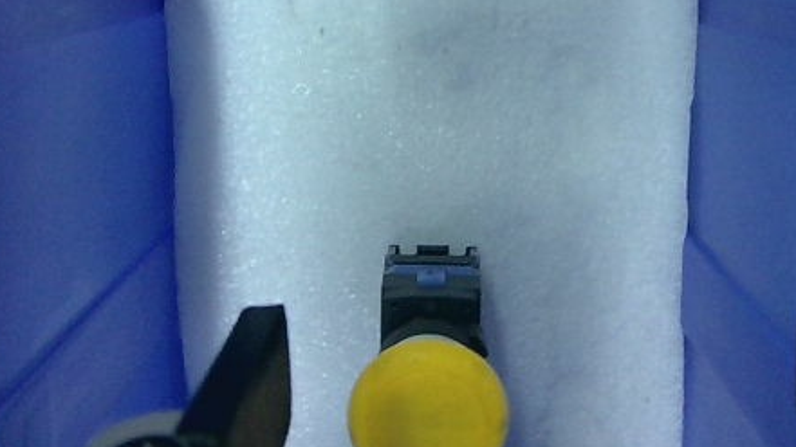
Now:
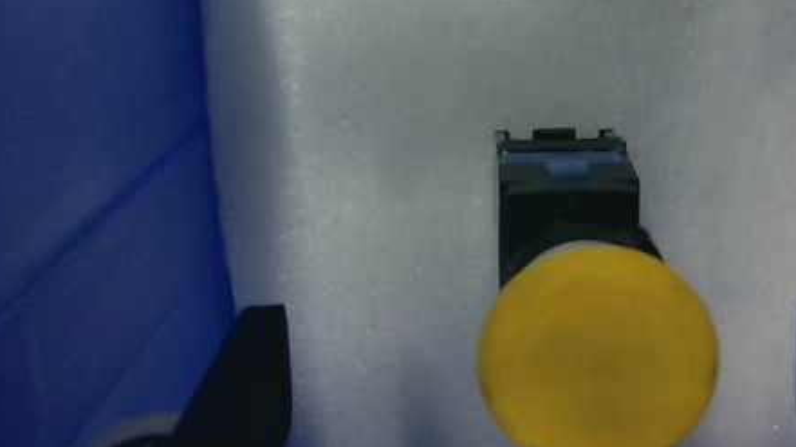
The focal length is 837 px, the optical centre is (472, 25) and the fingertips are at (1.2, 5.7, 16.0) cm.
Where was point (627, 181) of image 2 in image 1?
[472, 290]
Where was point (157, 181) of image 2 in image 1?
[136, 277]
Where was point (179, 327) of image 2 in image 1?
[143, 388]
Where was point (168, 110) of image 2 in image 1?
[146, 223]
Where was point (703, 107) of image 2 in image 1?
[544, 232]
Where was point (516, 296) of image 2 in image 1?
[373, 370]
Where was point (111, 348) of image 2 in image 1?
[96, 403]
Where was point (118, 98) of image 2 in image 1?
[112, 217]
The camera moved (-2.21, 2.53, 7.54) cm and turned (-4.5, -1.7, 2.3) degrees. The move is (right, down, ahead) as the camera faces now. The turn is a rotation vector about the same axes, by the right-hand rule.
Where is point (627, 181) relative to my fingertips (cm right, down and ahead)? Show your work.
Same point in image 1: (472, 290)
Lens distortion: small
With the camera's turn undone = (472, 290) rotated by (4.5, 1.7, -2.3) degrees = (506, 219)
Shift in x = 506 - 627 = -121 px
Pixels from centre = 506 - 472 = 34 px
Depth = (focal length * move right - pixels from centre * move ahead) / shift = (837 * (-2.21) - 34 * 7.54) / (-121) = (-1849.77 - 256.36) / (-121) = -2106.13 / (-121) = 17.4 cm
Right of the camera = (x - centre x) * depth / focal length = (627 - 472) * 17.4 / 837 = 3.2 cm
Down from the camera = (y - centre y) * depth / focal length = (181 - 25) * 17.4 / 837 = 3.2 cm
Offset = (right, down, depth) - fingertips = (3.2, 3.2, 17.4) - (1.2, 5.7, 16.0) = (2.0, -2.5, 1.4) cm
Between the fingers? no
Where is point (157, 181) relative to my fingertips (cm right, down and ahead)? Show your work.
Same point in image 1: (136, 277)
Lens distortion: small
With the camera's turn undone = (136, 277) rotated by (4.5, 1.7, -2.3) degrees = (180, 217)
Shift in y = 217 - 181 = 36 px
Pixels from centre = 217 - 25 = 192 px
Depth = (focal length * move down - pixels from centre * move ahead) / shift = (837 * 2.53 - 192 * 7.54) / 36 = (2117.61 - 1447.68) / 36 = 669.93 / 36 = 18.6 cm
Right of the camera = (x - centre x) * depth / focal length = (157 - 472) * 18.6 / 837 = -7.0 cm
Down from the camera = (y - centre y) * depth / focal length = (181 - 25) * 18.6 / 837 = 3.5 cm
Offset = (right, down, depth) - fingertips = (-7.0, 3.5, 18.6) - (1.2, 5.7, 16.0) = (-8.2, -2.2, 2.6) cm
Between the fingers? no
